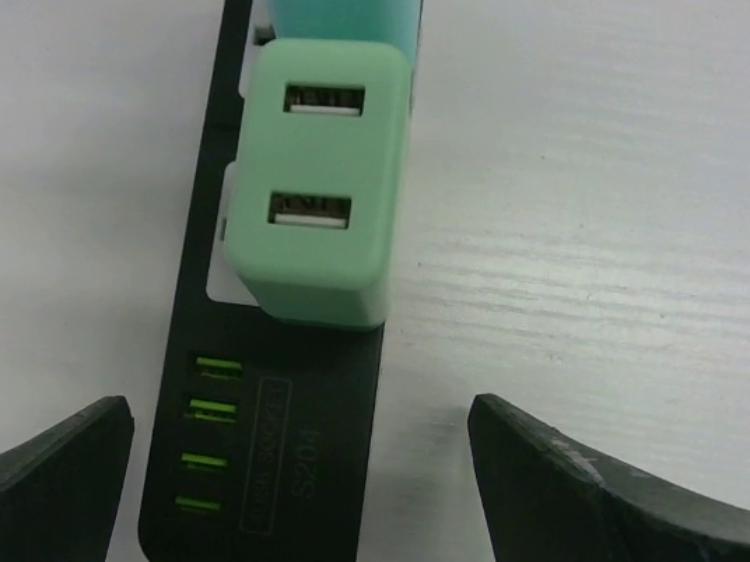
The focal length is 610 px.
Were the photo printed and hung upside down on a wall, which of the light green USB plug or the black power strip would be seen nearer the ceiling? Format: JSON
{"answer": "the black power strip"}
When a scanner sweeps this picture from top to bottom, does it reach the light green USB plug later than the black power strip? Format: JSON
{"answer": "no"}
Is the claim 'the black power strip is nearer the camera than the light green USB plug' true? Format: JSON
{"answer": "no"}
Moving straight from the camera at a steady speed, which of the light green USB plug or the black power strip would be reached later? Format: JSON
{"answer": "the black power strip"}
